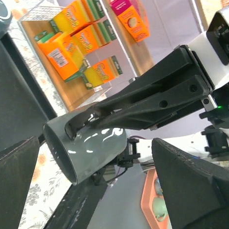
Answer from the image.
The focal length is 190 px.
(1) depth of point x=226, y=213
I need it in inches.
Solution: 2.6 in
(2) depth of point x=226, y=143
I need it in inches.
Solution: 20.6 in
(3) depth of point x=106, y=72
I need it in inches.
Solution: 25.7 in
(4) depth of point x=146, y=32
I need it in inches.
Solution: 19.7 in
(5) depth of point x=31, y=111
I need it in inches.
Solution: 18.5 in
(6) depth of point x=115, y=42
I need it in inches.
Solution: 27.7 in
